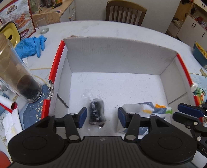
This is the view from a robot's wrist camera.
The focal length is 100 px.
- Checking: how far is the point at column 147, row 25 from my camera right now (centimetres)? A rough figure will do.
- It's 99cm away.
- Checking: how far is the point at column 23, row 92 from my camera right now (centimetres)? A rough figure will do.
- It's 16cm away.
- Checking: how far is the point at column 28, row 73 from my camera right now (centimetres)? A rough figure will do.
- It's 16cm away.
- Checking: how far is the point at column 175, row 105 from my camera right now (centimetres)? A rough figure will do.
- It's 20cm away.
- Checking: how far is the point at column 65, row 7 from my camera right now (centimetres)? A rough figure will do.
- It's 47cm away.
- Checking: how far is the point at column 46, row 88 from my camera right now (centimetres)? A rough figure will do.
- It's 22cm away.
